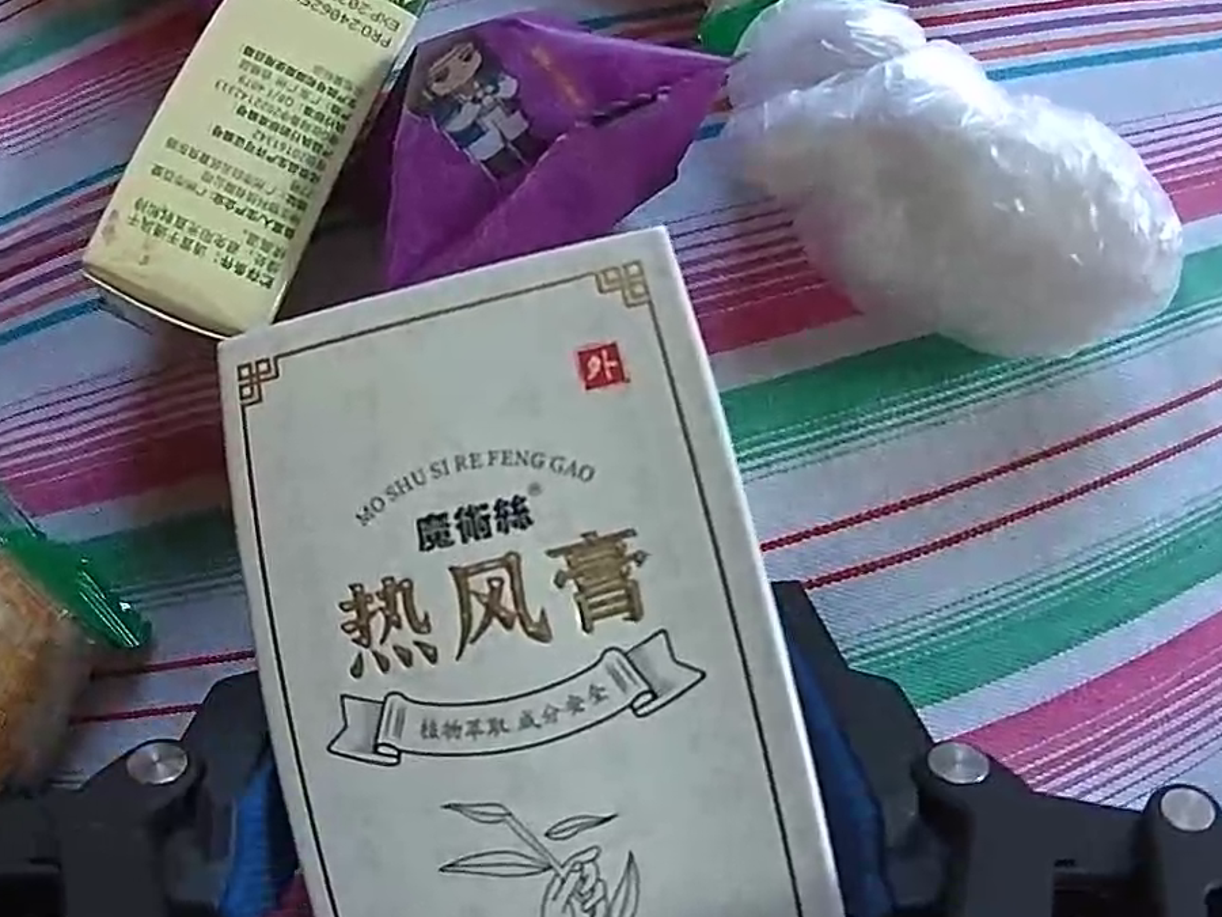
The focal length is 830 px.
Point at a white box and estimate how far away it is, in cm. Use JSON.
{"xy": [541, 747], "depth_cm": 7.2}
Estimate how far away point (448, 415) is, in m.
0.082
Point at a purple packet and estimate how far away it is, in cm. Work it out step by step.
Location: (534, 128)
Opposite edges: (392, 166), (720, 84)
Span in the image = √((720 − 392)² + (166 − 84)²) = 338 px
Actual span ≈ 4.6 cm
Distance from the camera = focal length × actual span / span in the image = 830 × 4.6 / 338 = 11.3 cm
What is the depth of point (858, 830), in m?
0.069
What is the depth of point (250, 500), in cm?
8.1
